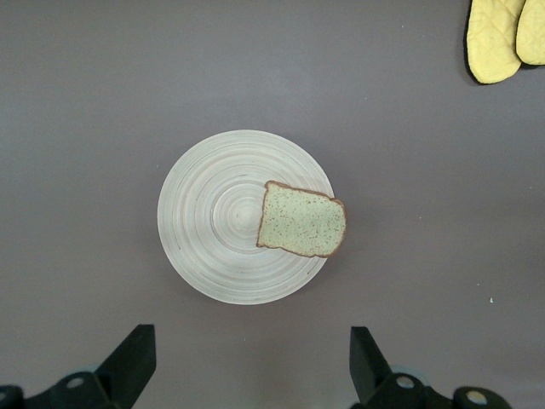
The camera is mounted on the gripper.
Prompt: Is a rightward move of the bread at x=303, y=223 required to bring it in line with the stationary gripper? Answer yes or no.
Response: No.

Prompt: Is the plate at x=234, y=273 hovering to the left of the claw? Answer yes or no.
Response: Yes.

